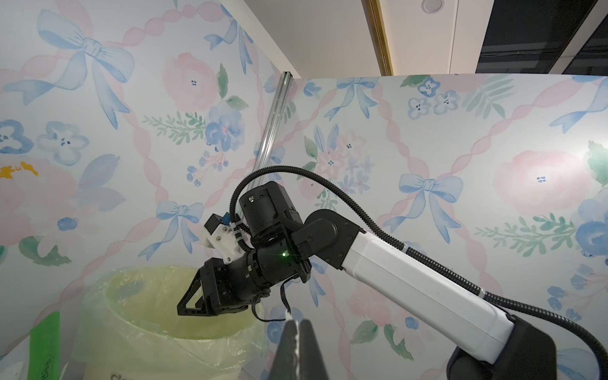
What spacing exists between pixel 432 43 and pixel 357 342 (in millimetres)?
2187

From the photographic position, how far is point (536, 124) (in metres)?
0.543

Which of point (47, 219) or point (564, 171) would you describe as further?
point (564, 171)

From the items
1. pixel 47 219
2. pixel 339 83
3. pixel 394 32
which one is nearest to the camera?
pixel 47 219

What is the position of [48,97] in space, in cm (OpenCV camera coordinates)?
(-45.5, -15.5, 41.2)

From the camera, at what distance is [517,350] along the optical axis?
0.241 meters

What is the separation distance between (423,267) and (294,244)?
0.159m

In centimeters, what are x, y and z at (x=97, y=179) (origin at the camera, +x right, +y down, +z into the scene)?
(-44.2, -2.0, 49.4)

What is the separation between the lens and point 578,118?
20.33 inches

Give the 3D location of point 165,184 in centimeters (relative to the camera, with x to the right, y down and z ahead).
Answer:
(-37.1, -1.2, 61.8)

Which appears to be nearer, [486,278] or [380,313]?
[486,278]

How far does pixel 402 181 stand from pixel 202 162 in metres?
0.581

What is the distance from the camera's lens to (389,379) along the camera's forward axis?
58.1cm

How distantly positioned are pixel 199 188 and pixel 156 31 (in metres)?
0.377

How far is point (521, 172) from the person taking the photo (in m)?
0.540

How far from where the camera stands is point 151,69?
0.542 metres

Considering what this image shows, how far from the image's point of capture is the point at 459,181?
0.589m

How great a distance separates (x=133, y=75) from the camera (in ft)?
1.693

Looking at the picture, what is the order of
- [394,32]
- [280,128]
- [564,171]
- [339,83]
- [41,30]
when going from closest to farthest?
[41,30] → [564,171] → [339,83] → [280,128] → [394,32]

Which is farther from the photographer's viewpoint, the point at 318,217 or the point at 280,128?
the point at 280,128

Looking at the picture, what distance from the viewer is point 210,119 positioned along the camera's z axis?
693mm

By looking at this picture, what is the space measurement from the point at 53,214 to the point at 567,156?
1055 millimetres

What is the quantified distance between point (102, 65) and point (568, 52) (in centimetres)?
274.4
